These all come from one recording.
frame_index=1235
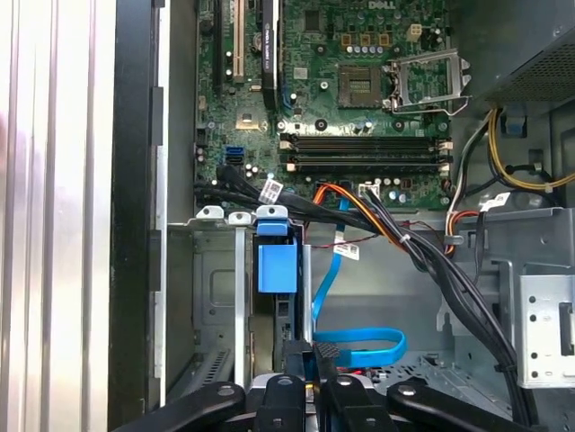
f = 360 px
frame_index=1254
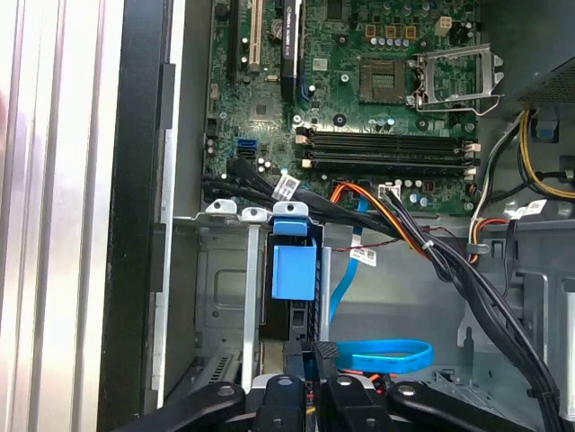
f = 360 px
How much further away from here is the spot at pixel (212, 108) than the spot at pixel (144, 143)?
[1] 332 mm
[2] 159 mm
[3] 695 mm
2
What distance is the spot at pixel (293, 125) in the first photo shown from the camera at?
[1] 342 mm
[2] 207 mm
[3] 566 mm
1
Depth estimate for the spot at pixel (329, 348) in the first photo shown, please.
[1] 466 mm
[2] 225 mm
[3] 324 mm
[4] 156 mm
4
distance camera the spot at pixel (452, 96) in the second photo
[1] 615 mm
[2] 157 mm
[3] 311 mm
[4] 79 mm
3
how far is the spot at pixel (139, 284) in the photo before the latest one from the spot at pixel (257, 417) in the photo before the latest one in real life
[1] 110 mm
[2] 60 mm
1
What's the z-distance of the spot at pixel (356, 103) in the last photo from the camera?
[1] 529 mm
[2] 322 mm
2
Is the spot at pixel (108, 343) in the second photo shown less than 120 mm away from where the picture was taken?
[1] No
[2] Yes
1
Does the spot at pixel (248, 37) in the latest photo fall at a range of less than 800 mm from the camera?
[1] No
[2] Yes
2
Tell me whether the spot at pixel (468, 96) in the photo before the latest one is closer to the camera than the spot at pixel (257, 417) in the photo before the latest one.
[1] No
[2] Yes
1
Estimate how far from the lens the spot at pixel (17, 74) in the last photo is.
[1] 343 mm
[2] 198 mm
1
